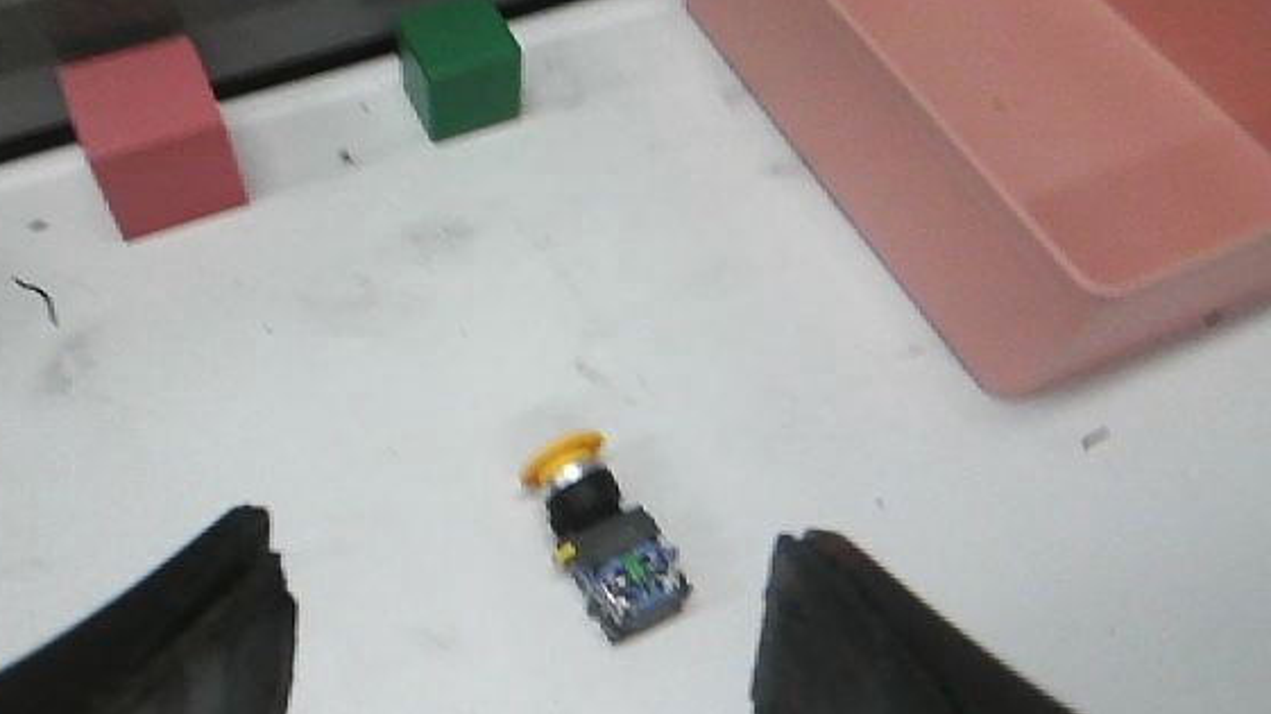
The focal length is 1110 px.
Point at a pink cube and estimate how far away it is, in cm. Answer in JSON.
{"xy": [150, 130], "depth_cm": 47.3}
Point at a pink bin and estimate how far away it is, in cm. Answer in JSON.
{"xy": [1007, 46], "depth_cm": 59.9}
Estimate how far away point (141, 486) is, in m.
0.449
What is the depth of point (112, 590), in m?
0.425
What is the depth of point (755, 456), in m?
0.465
